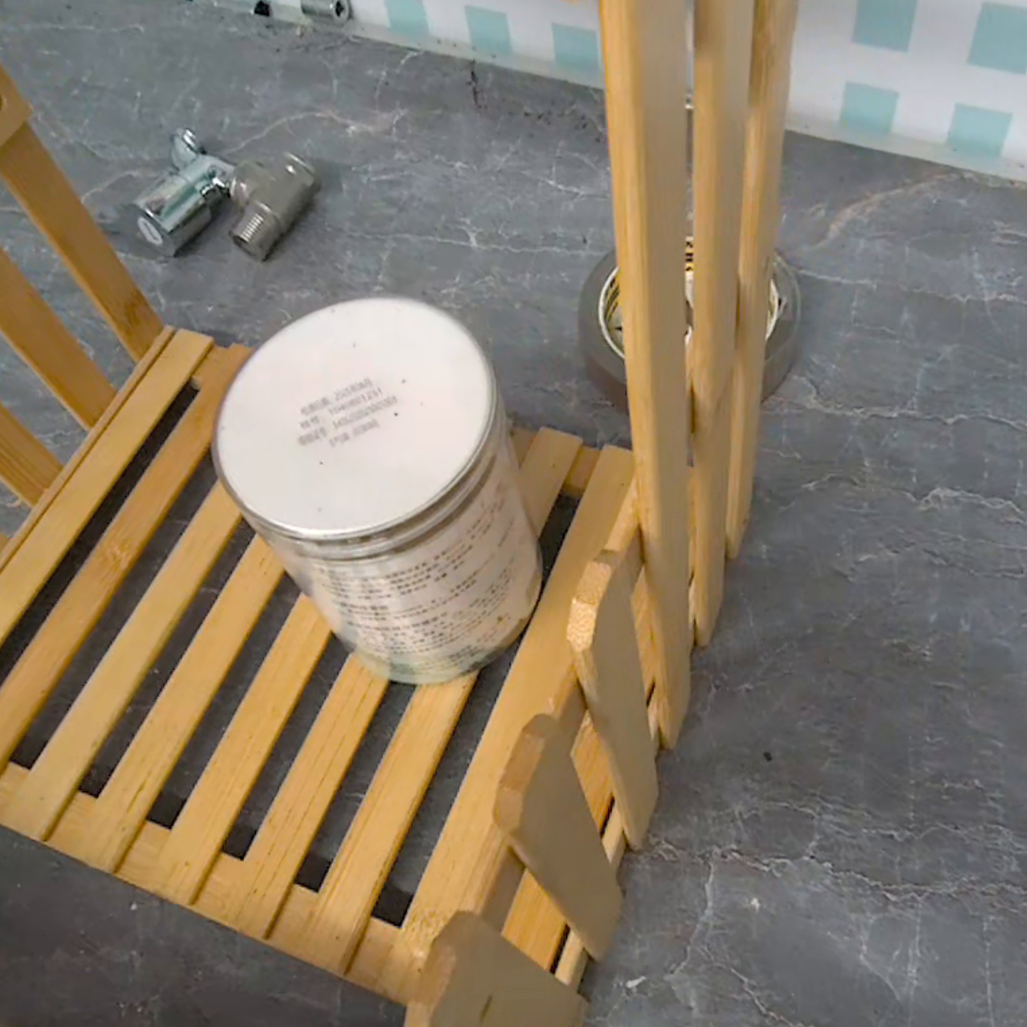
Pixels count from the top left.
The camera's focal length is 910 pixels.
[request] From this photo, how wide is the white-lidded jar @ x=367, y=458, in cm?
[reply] 7.7 centimeters
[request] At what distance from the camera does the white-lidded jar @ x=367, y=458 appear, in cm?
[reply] 26.5 centimeters
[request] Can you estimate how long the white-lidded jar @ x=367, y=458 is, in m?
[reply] 0.124 meters
